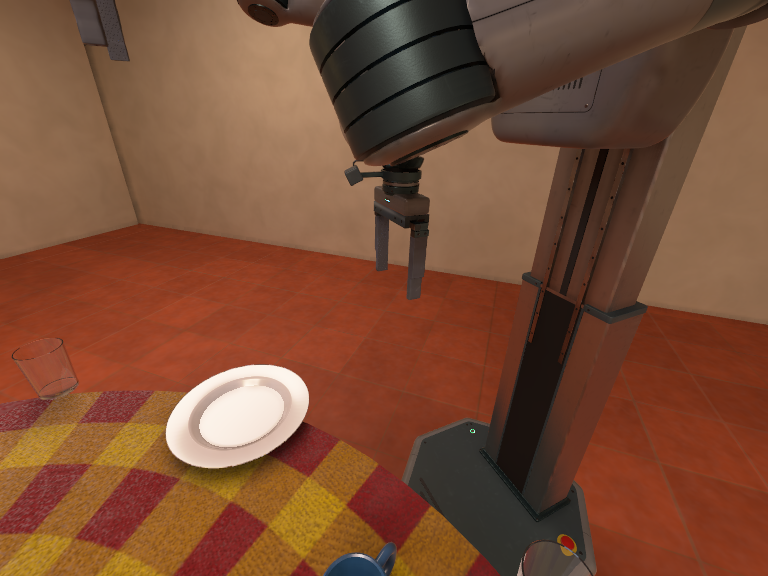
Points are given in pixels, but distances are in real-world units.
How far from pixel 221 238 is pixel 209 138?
42.43 inches

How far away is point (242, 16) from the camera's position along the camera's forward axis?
288.2 centimetres

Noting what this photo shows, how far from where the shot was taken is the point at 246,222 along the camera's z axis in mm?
3788

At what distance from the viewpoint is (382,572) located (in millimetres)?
341

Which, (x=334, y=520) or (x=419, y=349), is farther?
(x=419, y=349)

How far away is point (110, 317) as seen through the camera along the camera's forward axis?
234.6 centimetres

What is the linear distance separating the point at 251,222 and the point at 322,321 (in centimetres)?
199.9

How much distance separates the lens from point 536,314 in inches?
32.94

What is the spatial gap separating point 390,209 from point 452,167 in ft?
8.010

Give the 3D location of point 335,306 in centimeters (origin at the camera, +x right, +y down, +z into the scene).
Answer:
(-37.1, 14.2, 256.5)

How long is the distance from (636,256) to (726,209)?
253.5 cm

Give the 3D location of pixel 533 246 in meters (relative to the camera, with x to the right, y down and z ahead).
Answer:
(1.261, -0.350, 2.828)

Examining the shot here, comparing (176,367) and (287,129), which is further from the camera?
(287,129)

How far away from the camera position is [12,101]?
311.2 centimetres

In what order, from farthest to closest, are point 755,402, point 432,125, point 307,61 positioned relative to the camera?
point 307,61
point 755,402
point 432,125

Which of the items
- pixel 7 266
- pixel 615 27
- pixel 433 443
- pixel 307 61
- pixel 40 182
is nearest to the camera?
pixel 615 27

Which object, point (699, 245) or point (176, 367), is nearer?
point (176, 367)

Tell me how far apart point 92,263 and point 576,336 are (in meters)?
4.038

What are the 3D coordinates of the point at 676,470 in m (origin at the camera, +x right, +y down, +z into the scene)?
(1.221, 0.762, 1.400)

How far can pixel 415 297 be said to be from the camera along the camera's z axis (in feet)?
1.976

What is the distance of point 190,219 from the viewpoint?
406.8cm

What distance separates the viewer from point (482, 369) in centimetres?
194.7

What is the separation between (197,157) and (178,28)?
3.722 feet
